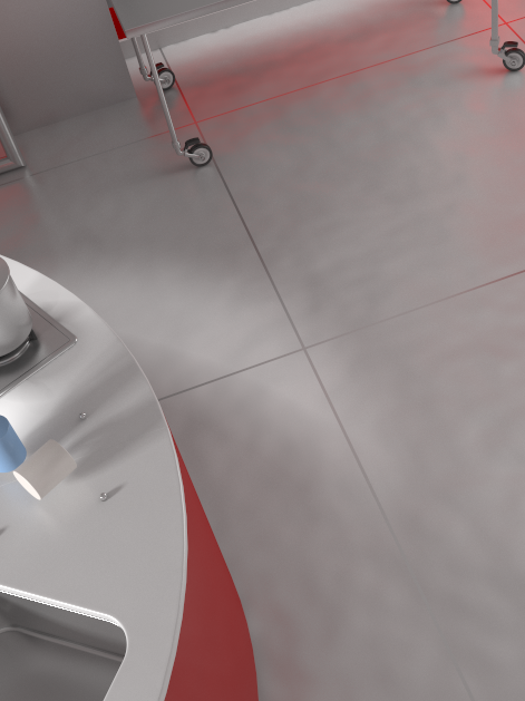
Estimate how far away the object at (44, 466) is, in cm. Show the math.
Edges: (23, 487), (65, 449)
Real size ≈ 11.6 cm
Size in the image = sqrt((65 - 23)^2 + (487 - 449)^2) = 57 px
Focal length ≈ 990 px
Depth = focal length * real size / size in the image = 990 * 11.6 / 57 = 201.5 cm
